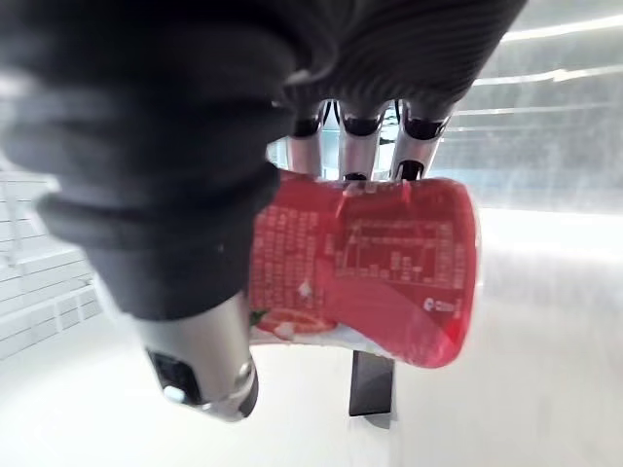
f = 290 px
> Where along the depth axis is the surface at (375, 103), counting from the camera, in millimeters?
About 91 mm from the camera.
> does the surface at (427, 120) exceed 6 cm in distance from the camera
Yes.
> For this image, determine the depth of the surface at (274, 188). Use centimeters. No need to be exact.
Roughly 6 cm from the viewpoint.
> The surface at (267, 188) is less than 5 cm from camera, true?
No.
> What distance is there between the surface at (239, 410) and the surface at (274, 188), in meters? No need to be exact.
About 0.06 m apart.
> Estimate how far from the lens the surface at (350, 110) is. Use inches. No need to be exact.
4 in.
